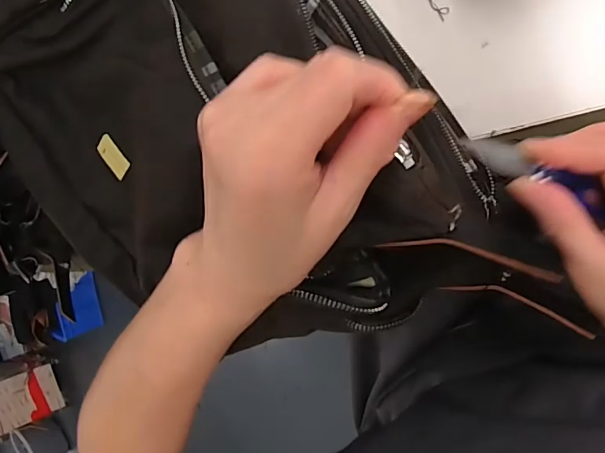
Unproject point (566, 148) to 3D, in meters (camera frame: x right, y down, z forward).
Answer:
(0.112, -0.031, 0.183)

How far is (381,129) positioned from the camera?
0.577 ft

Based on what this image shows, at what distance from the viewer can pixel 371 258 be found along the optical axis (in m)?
0.270

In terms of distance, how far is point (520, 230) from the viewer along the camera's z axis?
233 mm

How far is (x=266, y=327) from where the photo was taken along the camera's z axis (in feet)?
0.921

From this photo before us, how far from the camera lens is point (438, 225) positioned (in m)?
0.205

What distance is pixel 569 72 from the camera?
214 mm

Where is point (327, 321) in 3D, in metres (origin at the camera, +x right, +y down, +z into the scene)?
(0.013, 0.057, 0.290)

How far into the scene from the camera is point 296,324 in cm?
29.6

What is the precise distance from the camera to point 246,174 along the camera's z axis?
0.535ft

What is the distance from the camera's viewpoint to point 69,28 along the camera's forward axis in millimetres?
269

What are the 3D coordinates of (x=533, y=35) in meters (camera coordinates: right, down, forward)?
(0.119, -0.100, 0.219)
